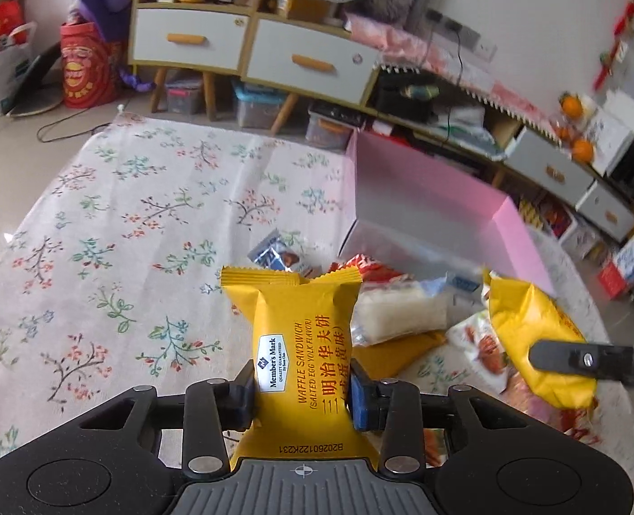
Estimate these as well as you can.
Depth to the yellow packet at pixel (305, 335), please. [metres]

0.127 meters

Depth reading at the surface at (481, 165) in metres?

1.131 meters

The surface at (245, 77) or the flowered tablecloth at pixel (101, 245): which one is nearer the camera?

the flowered tablecloth at pixel (101, 245)

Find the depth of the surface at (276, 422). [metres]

0.107 meters

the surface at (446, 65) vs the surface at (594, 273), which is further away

the surface at (594, 273)

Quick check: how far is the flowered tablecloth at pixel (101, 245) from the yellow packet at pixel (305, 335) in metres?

0.210 meters

